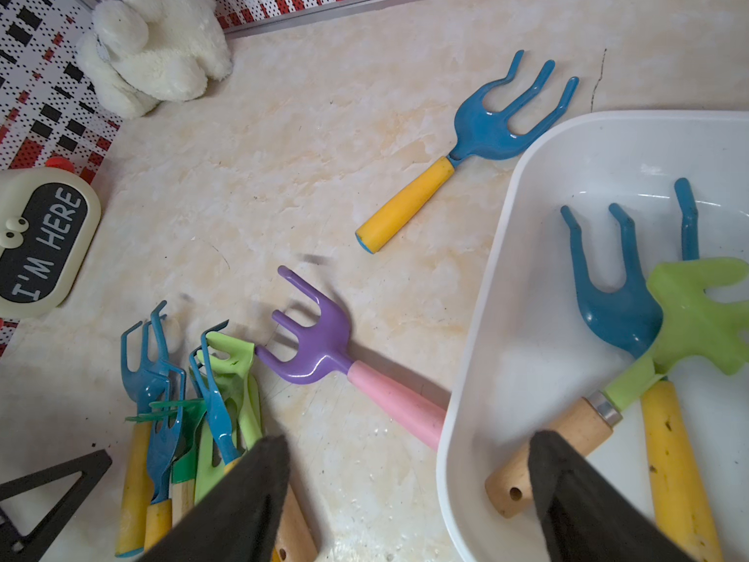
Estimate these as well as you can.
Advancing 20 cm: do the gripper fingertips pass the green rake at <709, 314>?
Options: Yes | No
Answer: Yes
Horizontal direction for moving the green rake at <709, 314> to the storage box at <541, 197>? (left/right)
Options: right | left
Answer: left
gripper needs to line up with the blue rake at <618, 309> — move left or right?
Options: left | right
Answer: right
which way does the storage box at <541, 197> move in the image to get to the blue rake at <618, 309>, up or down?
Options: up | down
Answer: down
